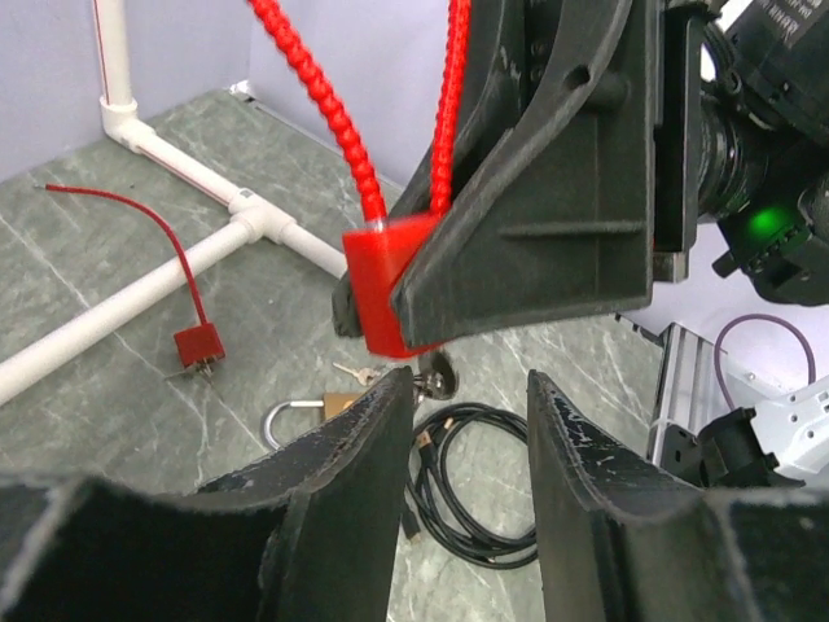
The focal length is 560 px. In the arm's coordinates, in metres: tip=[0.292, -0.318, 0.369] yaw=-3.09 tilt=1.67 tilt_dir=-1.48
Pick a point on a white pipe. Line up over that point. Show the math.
White pipe: at (16, 375)
Going straight down, the gripper lands at: (470, 380)
Offset right in the picture ~ -0.251 m
Offset up in the picture ~ 0.163 m
Picture right, in the arm's axes = (cos(yaw), sin(yaw)) = (cos(-3.09), sin(-3.09)) = (-0.999, -0.052)
Picture up, in the arm's axes = (-sin(yaw), cos(yaw)) = (0.052, -0.999)
Move = offset right * picture right + offset up * picture up = -0.251 * (-0.999, -0.052) + 0.163 * (0.052, -0.999) = (0.259, -0.150) m
Target = tip + move = (0.292, -0.318) + (0.259, -0.150) = (0.551, -0.468) m
Length of the move = sqrt(0.259**2 + (-0.150)**2) = 0.299 m
Already lined up (within 0.02 m)? 0.299 >= 0.02, so no
